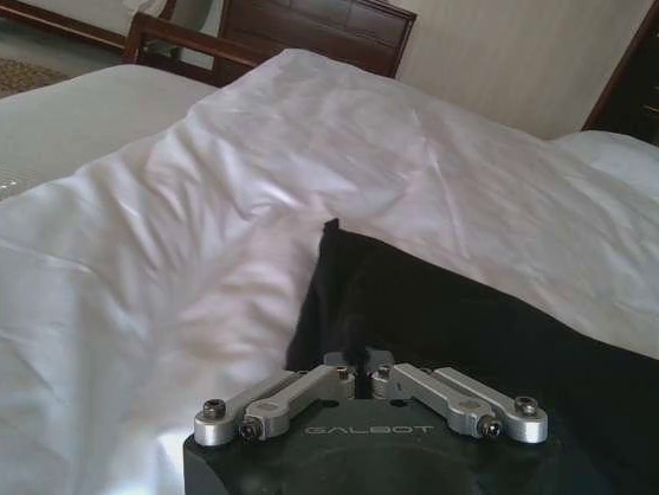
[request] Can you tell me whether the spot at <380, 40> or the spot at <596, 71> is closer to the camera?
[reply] spot at <380, 40>
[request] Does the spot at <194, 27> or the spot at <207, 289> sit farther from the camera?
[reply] spot at <194, 27>
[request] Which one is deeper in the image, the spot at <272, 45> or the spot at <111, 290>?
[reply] spot at <272, 45>
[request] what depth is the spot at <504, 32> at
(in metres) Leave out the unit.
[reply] 3.27
